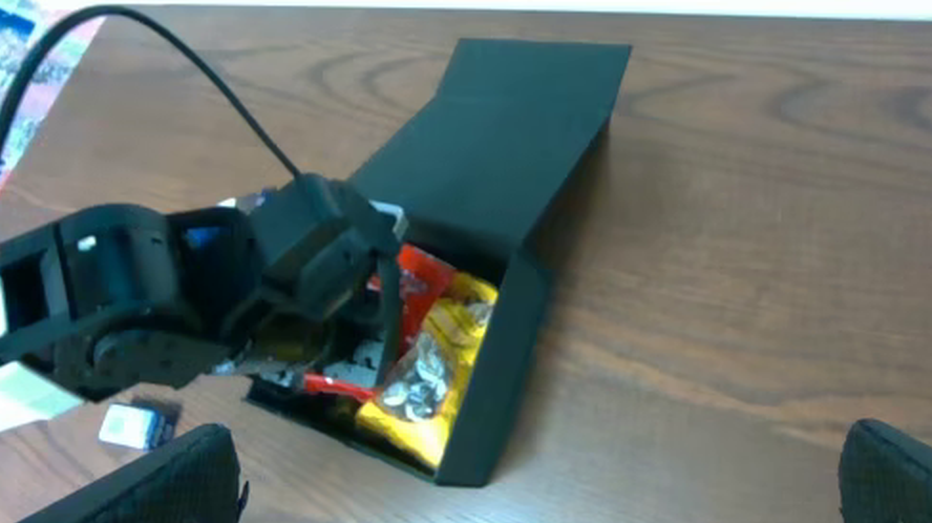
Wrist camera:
The TCP must translate sideways to align with the yellow packet at (x=411, y=409), by 3.6 in left.
